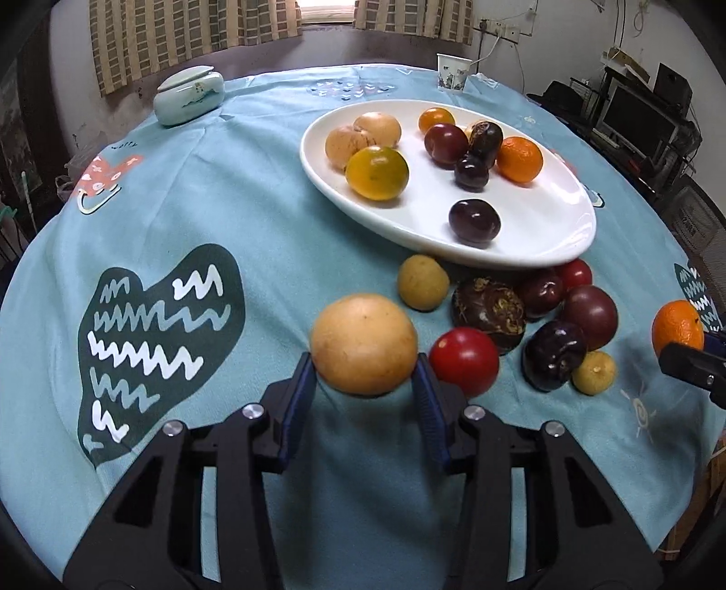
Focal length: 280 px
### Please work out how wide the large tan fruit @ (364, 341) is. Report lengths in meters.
~0.044 m

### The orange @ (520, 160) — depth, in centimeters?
~20.3 cm

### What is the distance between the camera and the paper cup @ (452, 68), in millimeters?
~398 mm

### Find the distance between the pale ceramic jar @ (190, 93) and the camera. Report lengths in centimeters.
~30.1 cm

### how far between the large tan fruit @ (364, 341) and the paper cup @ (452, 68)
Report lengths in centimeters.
~56.3 cm

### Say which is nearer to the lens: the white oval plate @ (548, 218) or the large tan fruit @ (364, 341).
the large tan fruit

